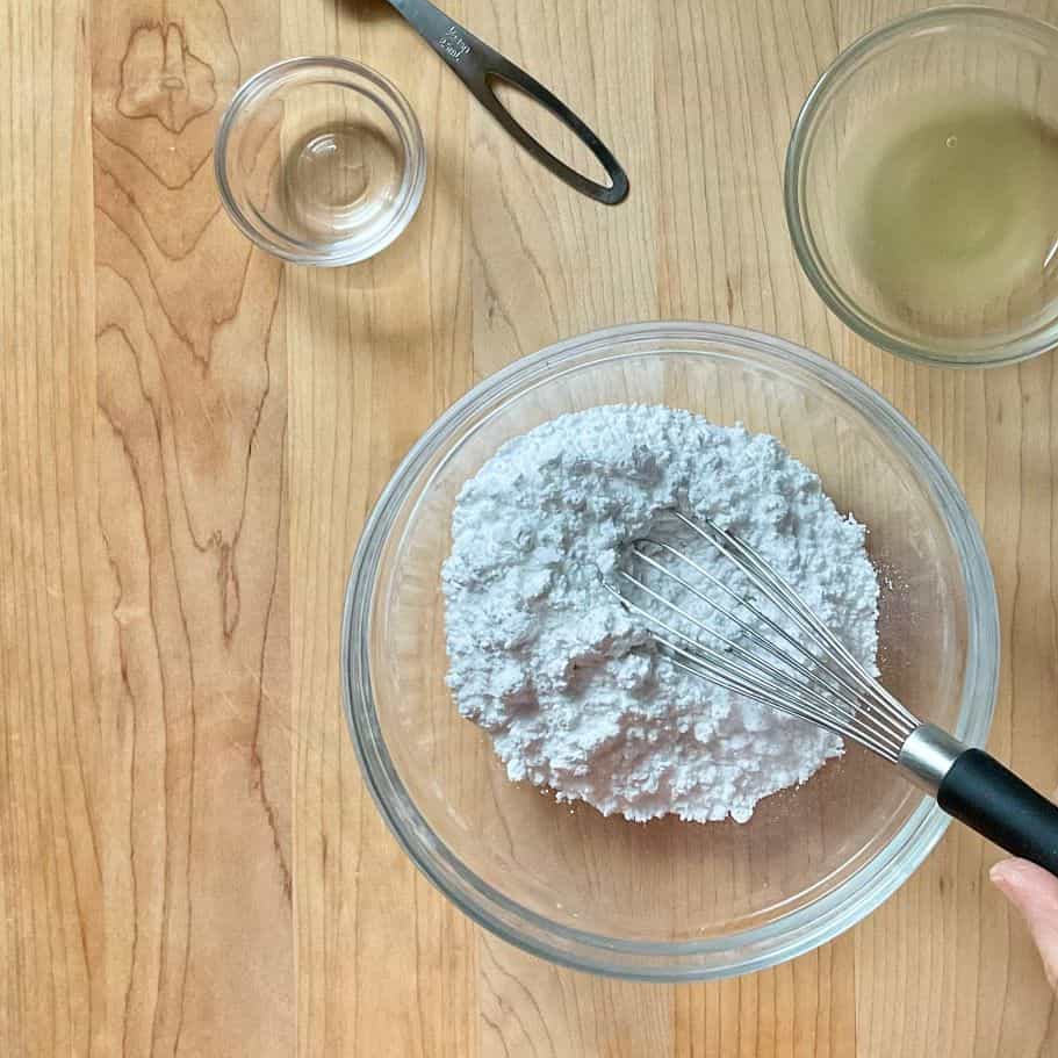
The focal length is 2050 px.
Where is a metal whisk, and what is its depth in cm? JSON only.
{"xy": [844, 700], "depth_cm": 54.5}
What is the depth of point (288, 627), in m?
0.589
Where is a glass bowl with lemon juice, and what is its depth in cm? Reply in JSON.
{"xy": [966, 187], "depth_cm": 60.0}
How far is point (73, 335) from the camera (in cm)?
59.6
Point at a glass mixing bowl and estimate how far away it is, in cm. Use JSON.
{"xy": [667, 863], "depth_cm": 57.4}
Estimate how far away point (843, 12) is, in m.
0.594
